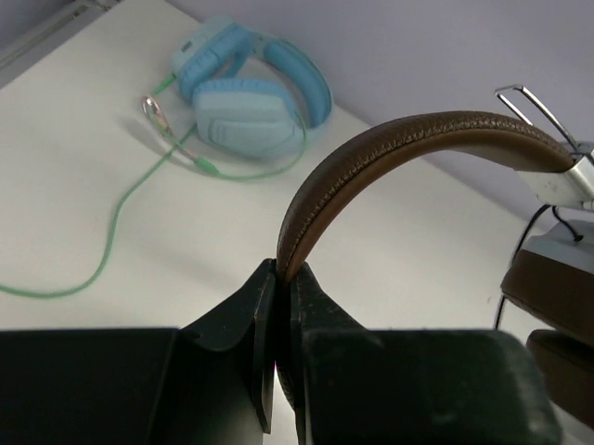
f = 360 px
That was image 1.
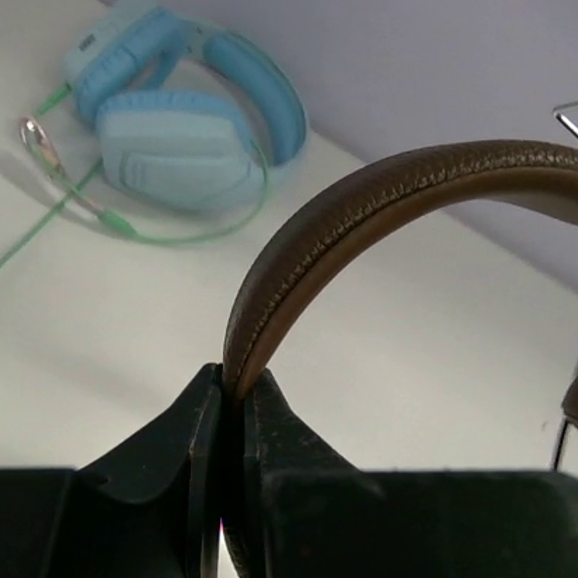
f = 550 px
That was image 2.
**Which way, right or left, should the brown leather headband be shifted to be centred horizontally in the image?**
left

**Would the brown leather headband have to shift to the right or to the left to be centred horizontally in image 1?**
left

